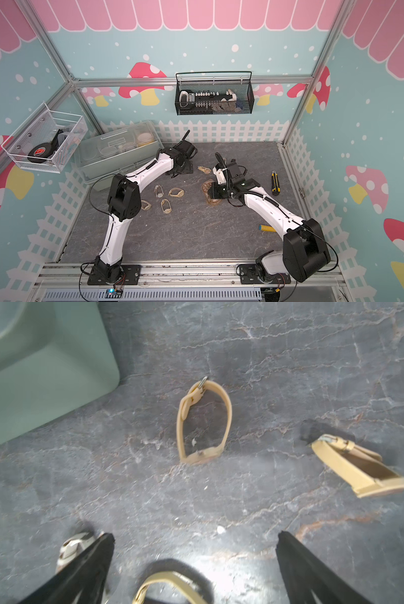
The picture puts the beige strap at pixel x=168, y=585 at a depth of 176 mm.
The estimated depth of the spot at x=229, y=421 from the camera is 149 mm.
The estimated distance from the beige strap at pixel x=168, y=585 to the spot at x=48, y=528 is 142 mm.
